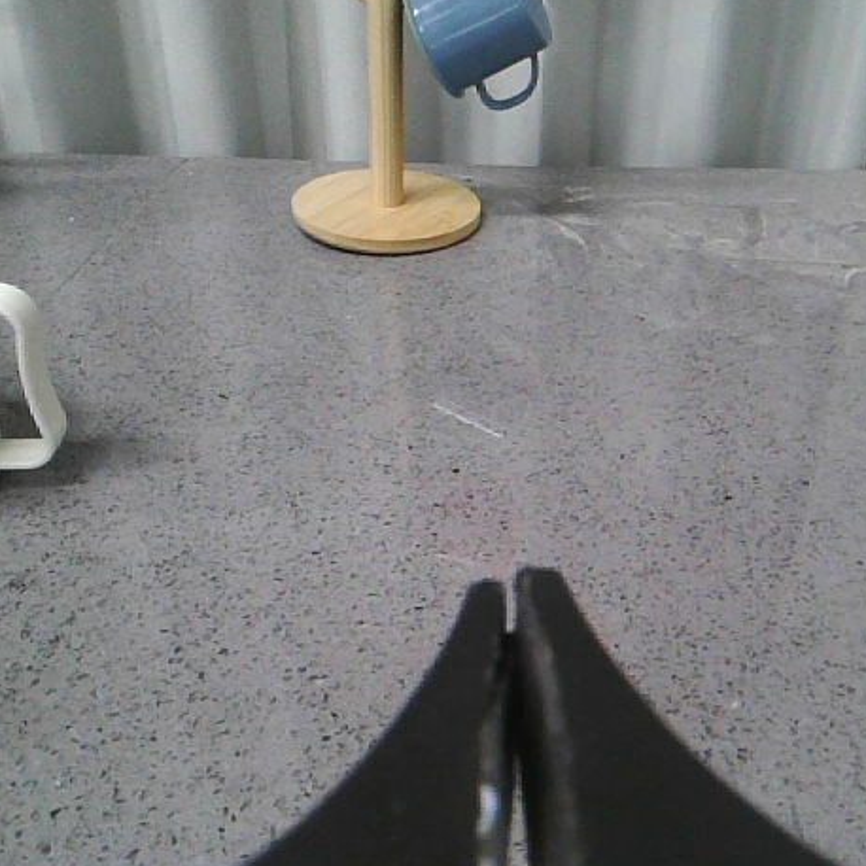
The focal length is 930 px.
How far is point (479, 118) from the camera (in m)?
0.746
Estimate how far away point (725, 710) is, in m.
0.292
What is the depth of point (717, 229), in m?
0.639
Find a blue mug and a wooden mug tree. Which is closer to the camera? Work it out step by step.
Blue mug: pixel (477, 14), depth ≈ 52.6 cm
Wooden mug tree: pixel (388, 208), depth ≈ 61.6 cm
Compare the depths: 52.6 < 61.6
Answer: blue mug
